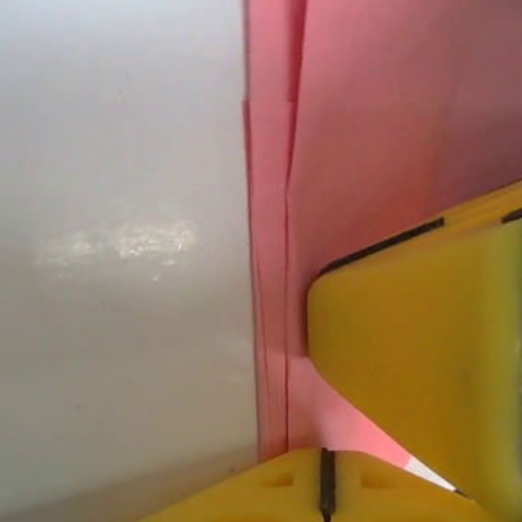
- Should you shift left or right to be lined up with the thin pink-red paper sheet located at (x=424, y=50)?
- right
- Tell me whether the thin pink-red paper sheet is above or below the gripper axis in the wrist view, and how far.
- 6.1 centimetres up
